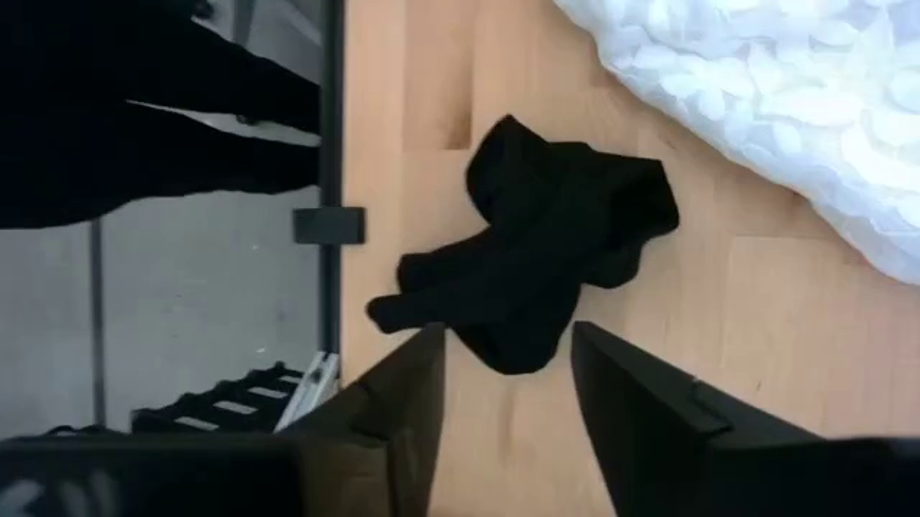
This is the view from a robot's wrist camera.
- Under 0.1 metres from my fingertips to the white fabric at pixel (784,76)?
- No.
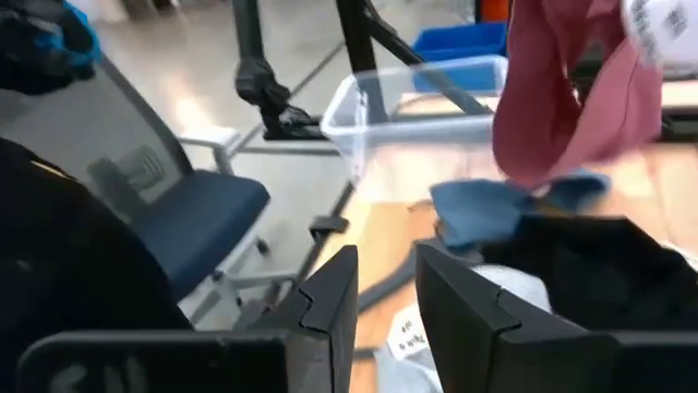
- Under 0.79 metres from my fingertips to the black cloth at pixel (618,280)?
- Yes.
